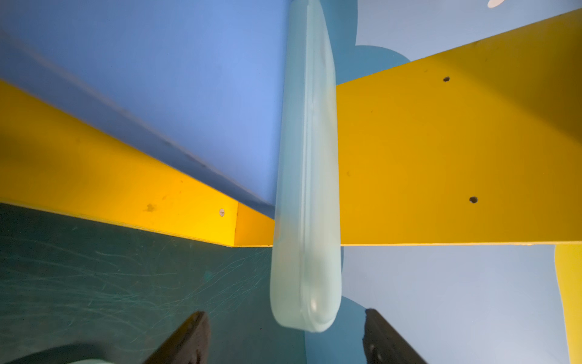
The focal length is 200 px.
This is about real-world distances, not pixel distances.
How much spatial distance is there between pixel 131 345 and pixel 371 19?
0.52m

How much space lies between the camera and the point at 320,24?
14.8cm

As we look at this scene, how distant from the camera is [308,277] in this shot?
0.09m

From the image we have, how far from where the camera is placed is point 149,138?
0.184 feet

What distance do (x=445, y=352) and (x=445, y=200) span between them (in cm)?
45.6

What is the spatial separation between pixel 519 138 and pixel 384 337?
0.738 feet

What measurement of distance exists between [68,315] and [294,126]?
18.7cm

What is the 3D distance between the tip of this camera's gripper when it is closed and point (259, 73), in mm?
109

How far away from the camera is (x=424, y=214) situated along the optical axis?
0.644 feet

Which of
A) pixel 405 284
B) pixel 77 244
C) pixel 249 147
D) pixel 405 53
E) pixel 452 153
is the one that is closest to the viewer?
pixel 249 147

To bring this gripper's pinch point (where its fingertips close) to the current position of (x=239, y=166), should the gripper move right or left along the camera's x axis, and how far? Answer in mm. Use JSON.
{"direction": "left", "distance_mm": 20}

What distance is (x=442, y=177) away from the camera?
19.8cm

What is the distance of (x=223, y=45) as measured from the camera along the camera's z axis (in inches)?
3.07

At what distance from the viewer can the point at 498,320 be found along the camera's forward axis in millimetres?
420

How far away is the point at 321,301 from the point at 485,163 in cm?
20.0

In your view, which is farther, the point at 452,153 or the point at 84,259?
the point at 452,153

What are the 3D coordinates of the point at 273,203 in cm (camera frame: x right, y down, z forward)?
(-0.7, 0.3, 10.8)

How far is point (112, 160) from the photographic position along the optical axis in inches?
6.19

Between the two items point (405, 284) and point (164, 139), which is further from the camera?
point (405, 284)

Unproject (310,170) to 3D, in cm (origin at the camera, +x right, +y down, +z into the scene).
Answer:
(1.2, -1.4, 10.7)

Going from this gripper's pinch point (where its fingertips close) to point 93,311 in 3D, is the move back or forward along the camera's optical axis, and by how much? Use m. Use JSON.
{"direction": "forward", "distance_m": 0.052}

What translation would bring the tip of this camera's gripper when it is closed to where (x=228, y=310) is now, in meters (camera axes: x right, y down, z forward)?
(-0.080, 0.091, 0.181)

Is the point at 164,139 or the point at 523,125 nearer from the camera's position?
the point at 164,139

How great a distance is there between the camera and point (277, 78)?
0.12 m

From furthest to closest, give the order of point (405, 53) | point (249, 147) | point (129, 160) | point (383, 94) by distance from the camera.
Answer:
point (405, 53) → point (383, 94) → point (129, 160) → point (249, 147)

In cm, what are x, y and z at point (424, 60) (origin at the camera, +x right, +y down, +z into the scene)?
(15.9, -14.9, 23.5)

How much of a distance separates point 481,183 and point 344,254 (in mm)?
414
